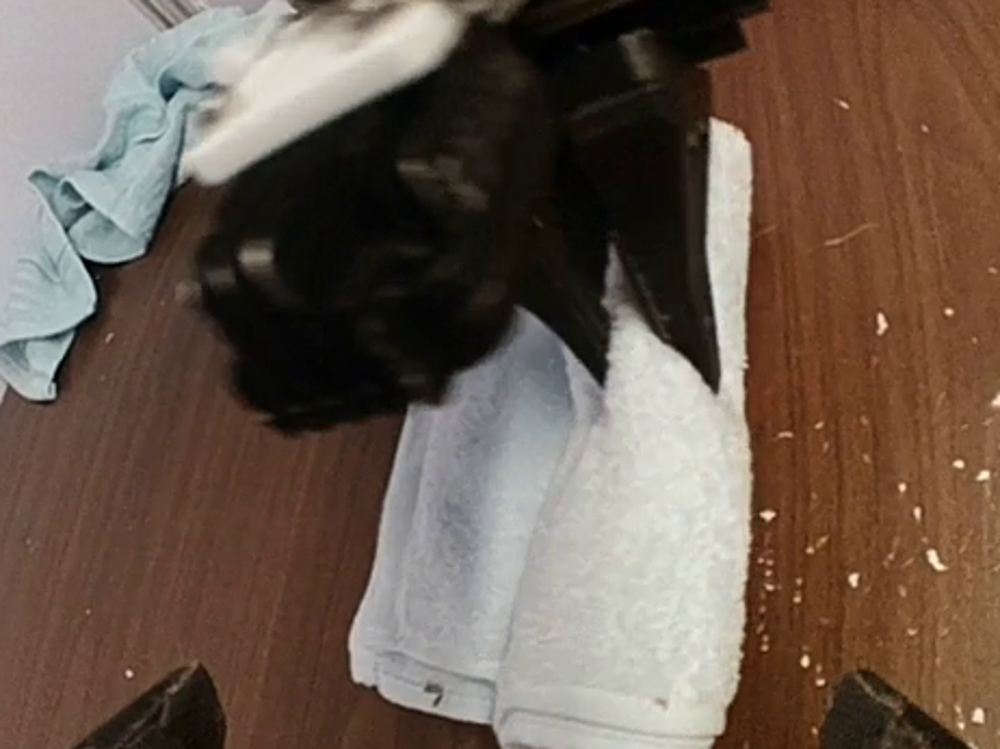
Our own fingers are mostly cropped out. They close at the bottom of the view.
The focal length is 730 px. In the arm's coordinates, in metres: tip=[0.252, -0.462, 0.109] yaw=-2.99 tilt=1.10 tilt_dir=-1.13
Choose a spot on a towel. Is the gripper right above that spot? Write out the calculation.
Towel: pixel (555, 600)
Where the gripper would land: (608, 735)
Gap right in the image ≈ -0.008 m
Gap up in the image ≈ 0.027 m
Image right, in the arm's axes = (cos(yaw), sin(yaw)) = (cos(-2.99), sin(-2.99)) = (-0.989, -0.151)
Image up, in the arm's axes = (-sin(yaw), cos(yaw)) = (0.151, -0.989)
Move = gap right * image right + gap up * image up = -0.008 * (-0.989, -0.151) + 0.027 * (0.151, -0.989) = (0.012, -0.025) m
Target = tip + move = (0.252, -0.462) + (0.012, -0.025) = (0.264, -0.487) m
Length of the move = sqrt(0.012^2 + (-0.025)^2) = 0.028 m
Lined up (within 0.02 m)? 0.028 >= 0.02, so no
